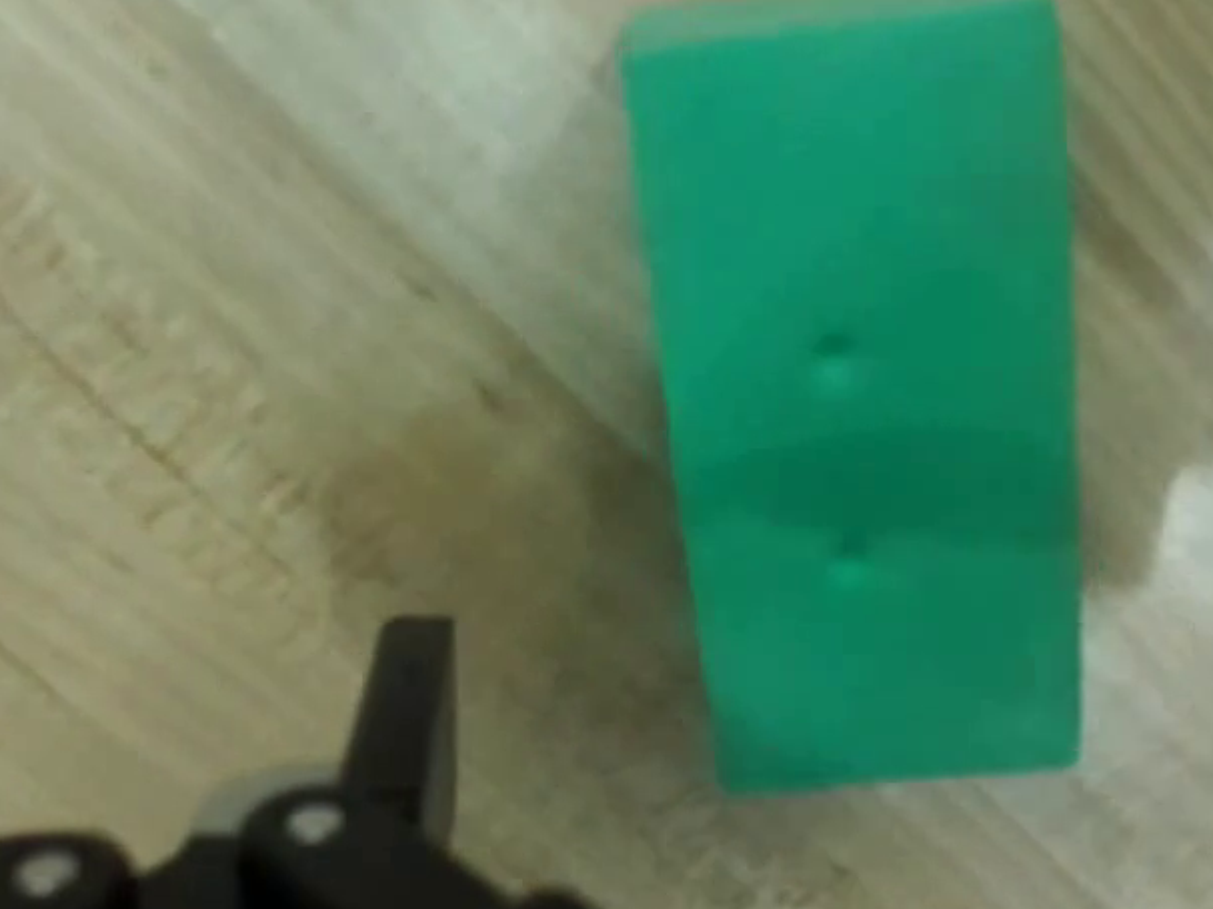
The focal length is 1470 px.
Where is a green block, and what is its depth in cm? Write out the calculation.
Location: (849, 117)
Edge pixels: (668, 410), (1071, 361)
Size in pixels = √((1071 − 668)² + (410 − 361)²) = 406 px
Real size ≈ 3.7 cm
Depth = focal length × real size ÷ size in pixels = 1470 × 3.7 ÷ 406 = 13.4 cm
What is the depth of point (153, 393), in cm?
17.7
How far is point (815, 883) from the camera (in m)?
0.201
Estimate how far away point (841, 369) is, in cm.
13.6
